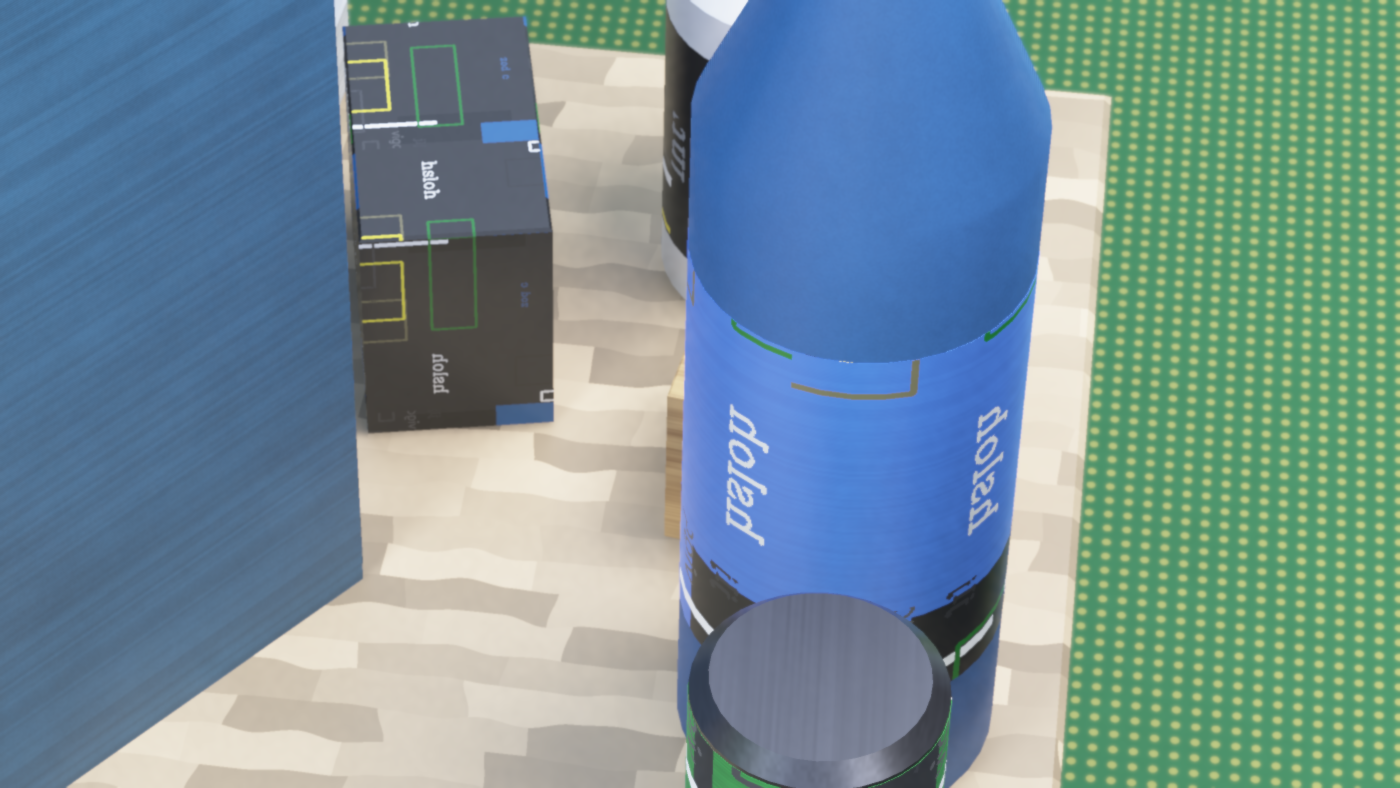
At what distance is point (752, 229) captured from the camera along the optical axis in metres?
0.887

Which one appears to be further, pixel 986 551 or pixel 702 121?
pixel 986 551

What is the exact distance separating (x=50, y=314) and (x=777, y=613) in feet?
0.560

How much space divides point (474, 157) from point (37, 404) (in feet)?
0.586

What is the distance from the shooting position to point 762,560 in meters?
0.952

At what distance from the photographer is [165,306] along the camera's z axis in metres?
0.941

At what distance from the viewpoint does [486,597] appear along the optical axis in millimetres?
1055

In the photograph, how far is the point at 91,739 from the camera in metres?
1.007

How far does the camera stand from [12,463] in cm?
93.0

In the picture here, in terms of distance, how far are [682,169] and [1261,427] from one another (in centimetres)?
95.5

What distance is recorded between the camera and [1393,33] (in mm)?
2225

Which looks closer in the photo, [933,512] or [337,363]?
[933,512]

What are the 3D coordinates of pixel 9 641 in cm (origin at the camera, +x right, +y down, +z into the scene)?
(-15.5, 5.5, 96.2)

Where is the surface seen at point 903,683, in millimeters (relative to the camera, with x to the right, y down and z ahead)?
(41, 58, 859)

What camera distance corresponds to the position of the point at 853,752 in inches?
33.30

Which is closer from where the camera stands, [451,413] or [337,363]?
[337,363]

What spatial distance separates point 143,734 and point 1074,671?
3.064 ft

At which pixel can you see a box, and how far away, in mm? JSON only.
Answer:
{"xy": [449, 224], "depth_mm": 1051}
